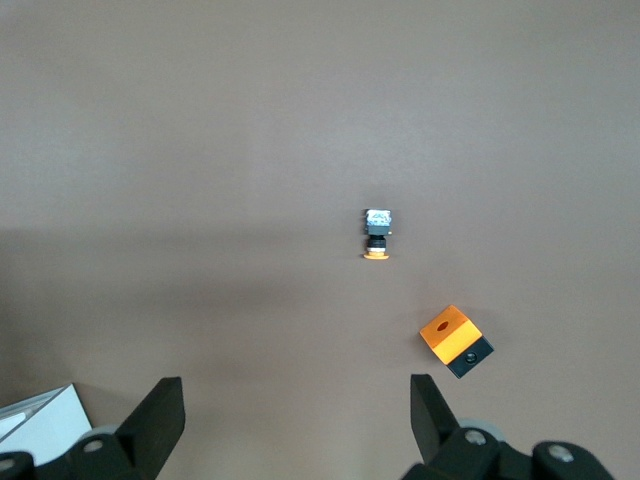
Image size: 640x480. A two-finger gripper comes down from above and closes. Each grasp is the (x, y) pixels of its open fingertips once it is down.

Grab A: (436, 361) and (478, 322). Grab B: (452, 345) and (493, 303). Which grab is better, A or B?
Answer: A

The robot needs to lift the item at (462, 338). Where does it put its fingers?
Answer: [[435, 361], [480, 323]]

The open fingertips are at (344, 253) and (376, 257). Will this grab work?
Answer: No

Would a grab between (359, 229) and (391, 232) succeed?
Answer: Yes

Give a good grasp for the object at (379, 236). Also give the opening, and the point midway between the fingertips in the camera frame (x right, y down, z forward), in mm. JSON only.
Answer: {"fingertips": [[359, 233], [392, 233]], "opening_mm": 53, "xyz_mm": [84, -13, 608]}

